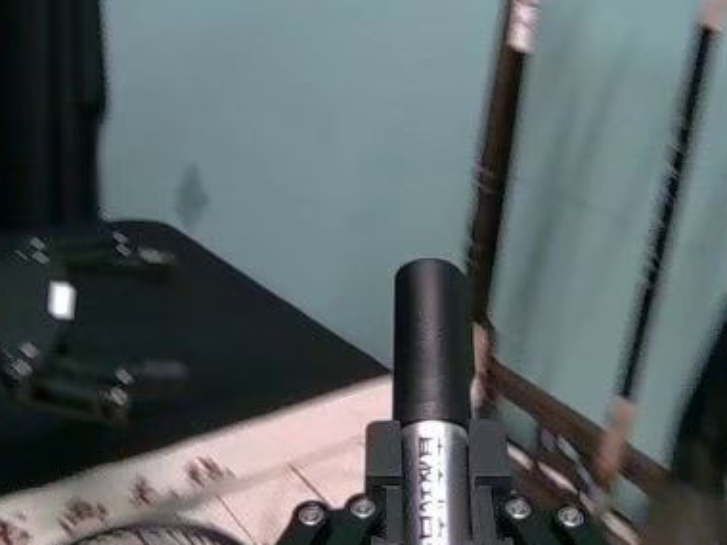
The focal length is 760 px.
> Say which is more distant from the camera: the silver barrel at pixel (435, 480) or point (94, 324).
Point (94, 324).
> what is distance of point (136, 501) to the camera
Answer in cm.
44.0 centimeters.
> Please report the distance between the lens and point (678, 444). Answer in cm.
28.4 centimeters.
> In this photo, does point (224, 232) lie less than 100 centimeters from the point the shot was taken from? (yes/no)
Yes.
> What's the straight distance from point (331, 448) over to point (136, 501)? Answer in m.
0.124 meters.
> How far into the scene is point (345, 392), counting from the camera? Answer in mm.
565 millimeters.
